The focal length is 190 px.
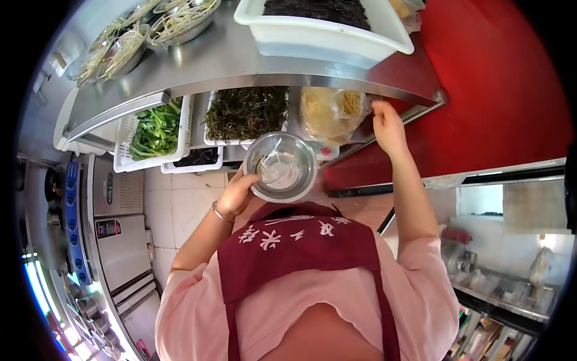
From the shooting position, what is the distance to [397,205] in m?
0.363

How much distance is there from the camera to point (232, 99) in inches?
17.22

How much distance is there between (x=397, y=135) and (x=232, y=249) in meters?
0.360

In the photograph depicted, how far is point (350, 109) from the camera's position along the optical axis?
0.507 m

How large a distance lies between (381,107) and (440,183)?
41.3 centimetres

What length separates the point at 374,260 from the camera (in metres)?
0.229

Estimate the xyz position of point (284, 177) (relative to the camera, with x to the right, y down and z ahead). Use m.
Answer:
(-0.034, -0.026, 0.442)

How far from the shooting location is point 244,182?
347 mm

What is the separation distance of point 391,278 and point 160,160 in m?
0.612

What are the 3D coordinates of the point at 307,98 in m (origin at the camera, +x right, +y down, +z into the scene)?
(0.027, -0.271, 0.512)

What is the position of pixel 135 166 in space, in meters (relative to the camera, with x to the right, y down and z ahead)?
(-0.512, -0.069, 0.409)

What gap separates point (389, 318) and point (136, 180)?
5.433ft

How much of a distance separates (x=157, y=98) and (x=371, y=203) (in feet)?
5.268

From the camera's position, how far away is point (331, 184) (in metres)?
1.523

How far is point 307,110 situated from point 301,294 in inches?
18.91

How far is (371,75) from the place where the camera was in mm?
299

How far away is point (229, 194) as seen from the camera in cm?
34.5

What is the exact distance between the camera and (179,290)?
188mm
